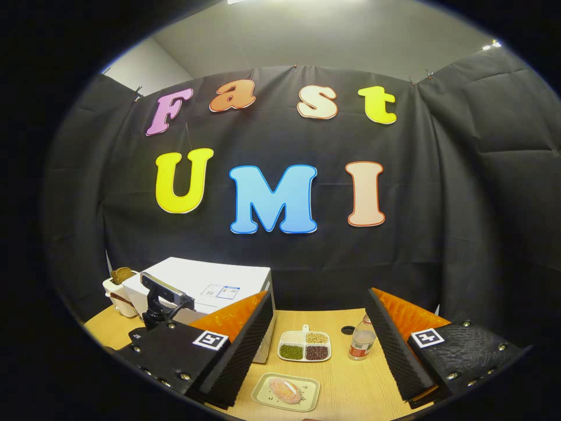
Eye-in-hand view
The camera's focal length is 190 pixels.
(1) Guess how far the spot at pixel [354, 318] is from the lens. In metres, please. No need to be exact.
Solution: 0.62 metres
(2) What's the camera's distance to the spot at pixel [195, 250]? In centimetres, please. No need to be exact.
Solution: 82 centimetres
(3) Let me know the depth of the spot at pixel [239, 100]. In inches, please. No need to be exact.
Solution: 32 inches
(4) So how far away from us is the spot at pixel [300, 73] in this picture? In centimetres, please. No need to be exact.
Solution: 83 centimetres
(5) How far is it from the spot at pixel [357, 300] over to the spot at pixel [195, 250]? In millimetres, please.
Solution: 843 millimetres
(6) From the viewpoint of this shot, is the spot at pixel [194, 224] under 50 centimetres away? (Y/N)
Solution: N
